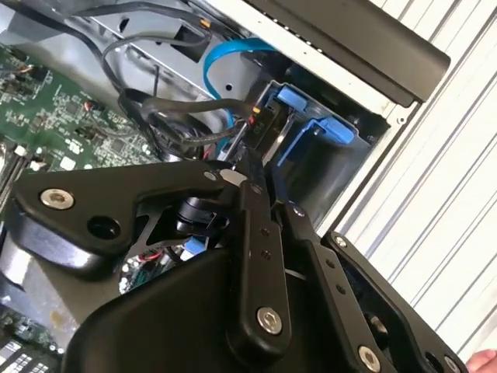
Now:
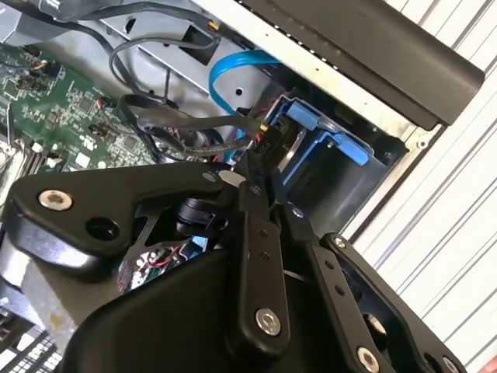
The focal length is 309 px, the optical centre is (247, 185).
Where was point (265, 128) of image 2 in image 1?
[258, 111]
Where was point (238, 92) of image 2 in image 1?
[228, 87]
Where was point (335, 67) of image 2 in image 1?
[320, 50]
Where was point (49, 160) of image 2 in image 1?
[33, 163]
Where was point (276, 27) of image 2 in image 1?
[264, 13]
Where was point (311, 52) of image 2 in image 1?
[297, 36]
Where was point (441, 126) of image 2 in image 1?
[417, 103]
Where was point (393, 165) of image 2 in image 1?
[376, 142]
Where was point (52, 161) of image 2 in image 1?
[36, 164]
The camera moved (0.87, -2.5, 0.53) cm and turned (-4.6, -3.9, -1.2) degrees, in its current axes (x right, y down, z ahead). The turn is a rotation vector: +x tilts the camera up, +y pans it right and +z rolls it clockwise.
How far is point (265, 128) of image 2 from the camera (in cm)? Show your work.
Same point in image 1: (258, 111)
Lens distortion: small
With the camera's turn undone = (258, 111) rotated by (4.6, 3.9, 1.2) degrees = (282, 84)
Parallax in y = 84 - 128 = -44 px
Pixels from centre = 84 - 185 = -101 px
Depth = (focal length * move down - pixels from centre * move ahead) / parallax = (309 * (-2.5) - (-101) * 0.53) / (-44) = (-772.5 - (-53.53)) / (-44) = -718.97 / (-44) = 16.3 cm
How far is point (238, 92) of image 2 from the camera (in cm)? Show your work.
Same point in image 1: (228, 87)
Lens distortion: small
With the camera's turn undone = (228, 87) rotated by (4.6, 3.9, 1.2) degrees = (251, 59)
Parallax in y = 59 - 92 = -33 px
Pixels from centre = 59 - 185 = -126 px
Depth = (focal length * move down - pixels from centre * move ahead) / parallax = (309 * (-2.5) - (-126) * 0.53) / (-33) = (-772.5 - (-66.78)) / (-33) = -705.72 / (-33) = 21.4 cm
